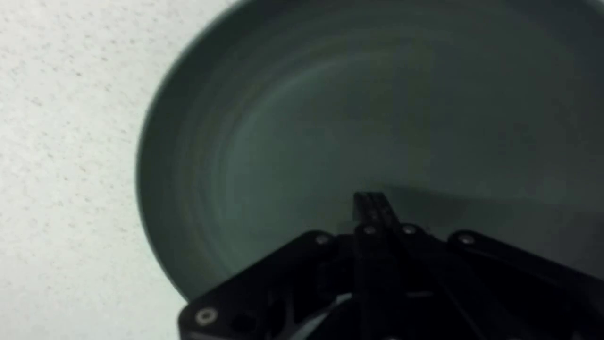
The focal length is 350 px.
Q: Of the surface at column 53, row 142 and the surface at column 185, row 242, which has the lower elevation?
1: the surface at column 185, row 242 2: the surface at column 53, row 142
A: 2: the surface at column 53, row 142
